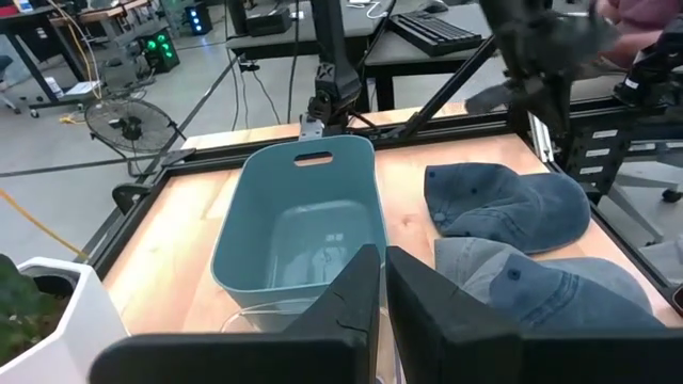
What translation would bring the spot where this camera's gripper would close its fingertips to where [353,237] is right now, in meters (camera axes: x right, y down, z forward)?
(0.004, 0.044, 0.414)

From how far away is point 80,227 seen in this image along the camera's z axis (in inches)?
84.68

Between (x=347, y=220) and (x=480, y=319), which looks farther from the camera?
(x=347, y=220)

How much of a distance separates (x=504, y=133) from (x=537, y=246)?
32.9cm

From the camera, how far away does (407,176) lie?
0.632 metres

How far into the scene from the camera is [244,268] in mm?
419

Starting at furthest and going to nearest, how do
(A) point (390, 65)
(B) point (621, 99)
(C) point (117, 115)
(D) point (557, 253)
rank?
1. (C) point (117, 115)
2. (A) point (390, 65)
3. (B) point (621, 99)
4. (D) point (557, 253)

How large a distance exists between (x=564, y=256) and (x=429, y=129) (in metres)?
0.381

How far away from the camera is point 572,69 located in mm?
375

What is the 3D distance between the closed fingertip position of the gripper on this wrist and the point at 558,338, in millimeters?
76

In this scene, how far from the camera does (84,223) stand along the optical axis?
86.16 inches

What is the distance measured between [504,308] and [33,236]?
2.787 metres

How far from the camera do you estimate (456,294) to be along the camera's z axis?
7.1cm

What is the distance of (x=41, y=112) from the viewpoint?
13.243 ft

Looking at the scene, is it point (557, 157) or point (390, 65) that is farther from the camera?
point (390, 65)

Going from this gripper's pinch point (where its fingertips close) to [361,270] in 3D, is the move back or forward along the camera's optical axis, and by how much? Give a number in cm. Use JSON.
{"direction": "back", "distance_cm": 2.5}

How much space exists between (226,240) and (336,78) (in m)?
0.368

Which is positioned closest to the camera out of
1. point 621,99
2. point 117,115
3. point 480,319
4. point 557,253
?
point 480,319

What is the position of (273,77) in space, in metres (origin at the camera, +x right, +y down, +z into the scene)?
(-0.751, -1.260, 3.678)

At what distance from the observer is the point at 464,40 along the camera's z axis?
935 millimetres

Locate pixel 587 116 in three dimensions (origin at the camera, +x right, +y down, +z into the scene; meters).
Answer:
(0.479, -0.155, 0.674)

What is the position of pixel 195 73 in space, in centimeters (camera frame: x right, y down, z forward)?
(-197.7, -163.2, 458.1)

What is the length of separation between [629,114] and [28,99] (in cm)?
536.5

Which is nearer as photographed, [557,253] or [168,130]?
[557,253]

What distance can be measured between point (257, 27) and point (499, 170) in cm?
88.1

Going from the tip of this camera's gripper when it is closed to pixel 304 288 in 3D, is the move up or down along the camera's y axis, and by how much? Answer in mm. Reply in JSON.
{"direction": "down", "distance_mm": 64}

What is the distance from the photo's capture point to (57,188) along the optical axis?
2.586 m
